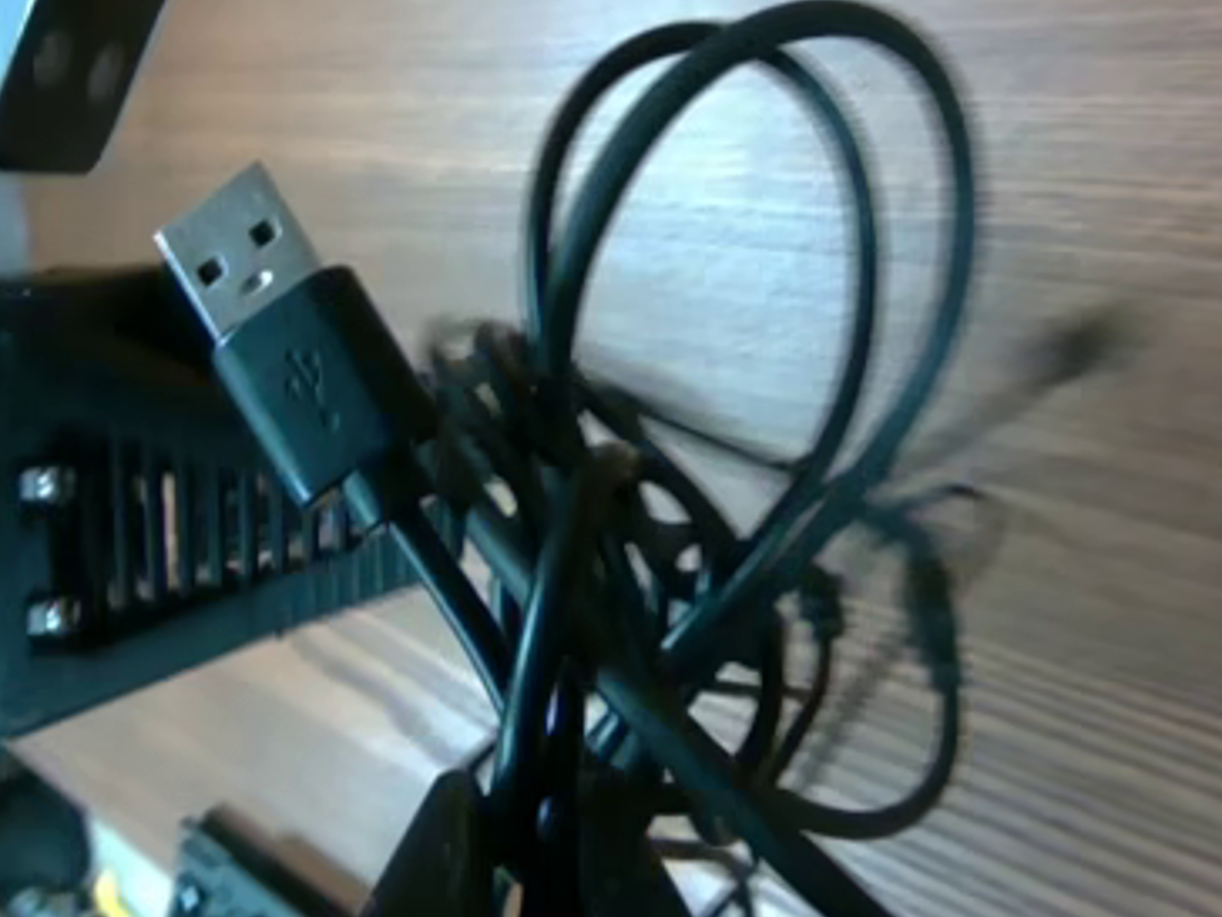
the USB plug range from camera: 11.0 centimetres.
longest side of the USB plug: 3.5 centimetres.
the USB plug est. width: 1.8 centimetres.
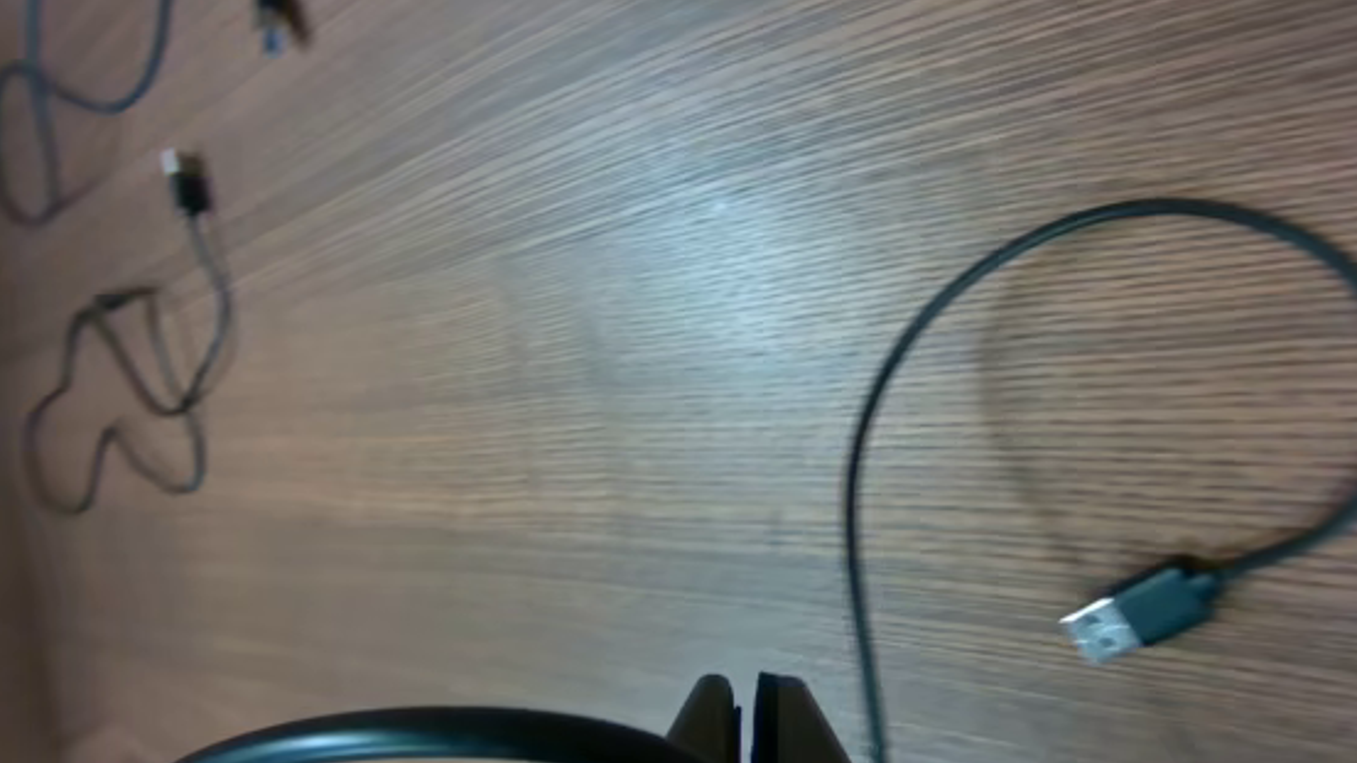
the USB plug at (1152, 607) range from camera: 17.6 centimetres.
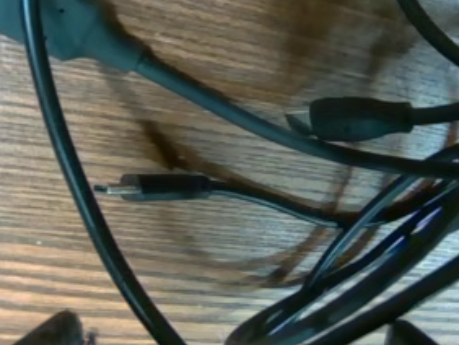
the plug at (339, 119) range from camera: 12.8 centimetres.
